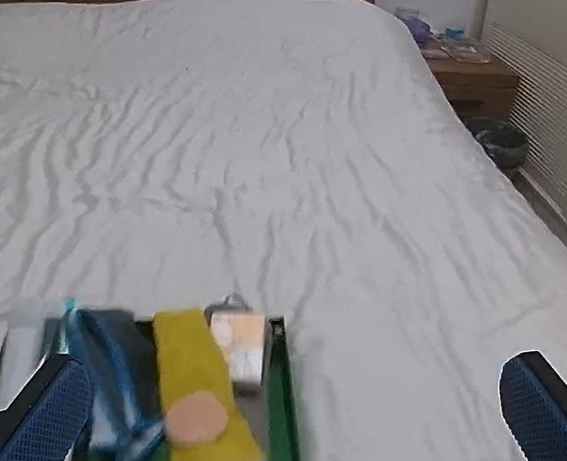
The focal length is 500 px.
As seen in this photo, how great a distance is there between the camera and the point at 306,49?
989mm

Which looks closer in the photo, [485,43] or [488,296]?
[488,296]

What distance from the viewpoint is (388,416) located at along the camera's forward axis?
1.248 ft

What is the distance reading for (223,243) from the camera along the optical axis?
55.4 centimetres

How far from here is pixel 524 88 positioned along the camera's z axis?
150.9 centimetres

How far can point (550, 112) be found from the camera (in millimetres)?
1391

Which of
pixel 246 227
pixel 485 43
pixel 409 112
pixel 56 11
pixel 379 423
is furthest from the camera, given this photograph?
pixel 485 43

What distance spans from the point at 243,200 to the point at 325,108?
0.305 meters

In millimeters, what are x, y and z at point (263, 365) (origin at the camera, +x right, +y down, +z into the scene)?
(-15, 102, 379)

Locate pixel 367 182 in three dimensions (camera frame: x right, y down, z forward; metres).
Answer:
(0.111, -0.063, 0.666)

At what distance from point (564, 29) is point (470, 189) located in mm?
999

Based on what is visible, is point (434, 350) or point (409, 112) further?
point (409, 112)

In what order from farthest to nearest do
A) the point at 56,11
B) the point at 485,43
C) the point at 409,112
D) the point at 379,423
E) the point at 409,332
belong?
the point at 485,43 → the point at 56,11 → the point at 409,112 → the point at 409,332 → the point at 379,423

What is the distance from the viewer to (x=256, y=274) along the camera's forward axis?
0.513 metres

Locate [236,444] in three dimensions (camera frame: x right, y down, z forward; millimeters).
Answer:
(-30, 140, 314)

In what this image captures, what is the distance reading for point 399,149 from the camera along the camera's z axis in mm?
742

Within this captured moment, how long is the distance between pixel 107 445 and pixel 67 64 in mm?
915

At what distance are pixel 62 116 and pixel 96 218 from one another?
0.333 meters

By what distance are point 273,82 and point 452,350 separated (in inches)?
25.13

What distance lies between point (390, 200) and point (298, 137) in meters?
0.199

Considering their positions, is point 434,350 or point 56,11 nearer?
point 434,350

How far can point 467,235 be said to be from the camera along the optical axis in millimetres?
573

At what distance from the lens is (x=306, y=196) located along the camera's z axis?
2.073ft
